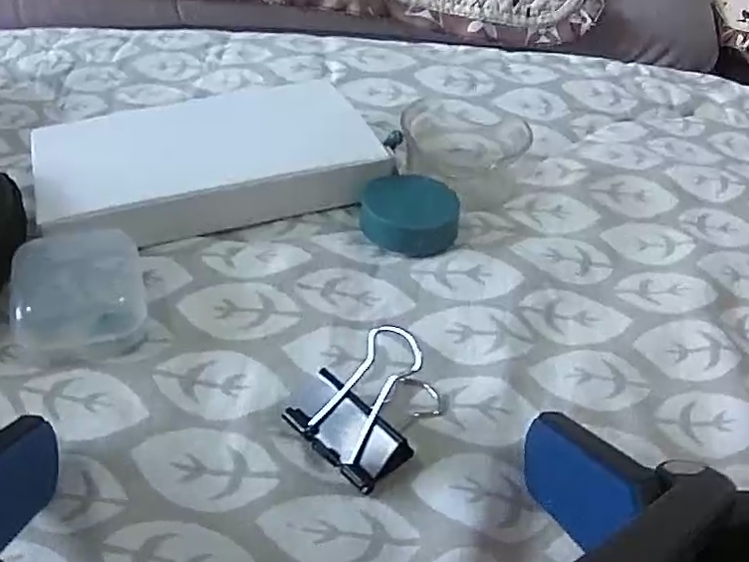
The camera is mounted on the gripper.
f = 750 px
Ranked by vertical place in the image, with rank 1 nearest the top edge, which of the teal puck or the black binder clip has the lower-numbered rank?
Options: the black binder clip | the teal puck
the teal puck
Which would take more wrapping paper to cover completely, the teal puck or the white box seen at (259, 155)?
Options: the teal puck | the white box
the white box
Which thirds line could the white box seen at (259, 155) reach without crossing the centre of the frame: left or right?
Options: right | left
left
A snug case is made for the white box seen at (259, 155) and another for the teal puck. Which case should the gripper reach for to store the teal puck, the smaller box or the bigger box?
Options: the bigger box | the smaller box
the smaller box
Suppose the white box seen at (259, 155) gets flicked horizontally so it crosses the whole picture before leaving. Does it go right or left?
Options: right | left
right
